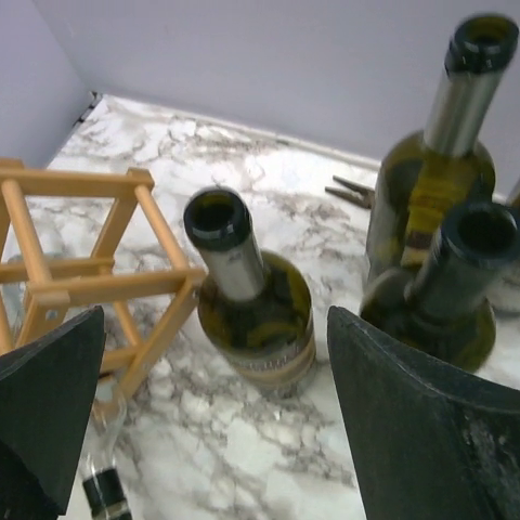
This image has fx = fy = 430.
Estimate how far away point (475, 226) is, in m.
0.159
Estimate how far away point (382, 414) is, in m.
0.093
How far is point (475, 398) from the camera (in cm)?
7.0
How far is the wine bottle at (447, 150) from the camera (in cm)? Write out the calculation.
Real size ≈ 5.6 cm
Endpoints: (399, 142), (490, 158)
Size in the image = √((490 − 399)² + (158 − 142)²) = 92 px
Depth = focal length × real size ÷ size in the image = 430 × 5.6 ÷ 92 = 26.2 cm
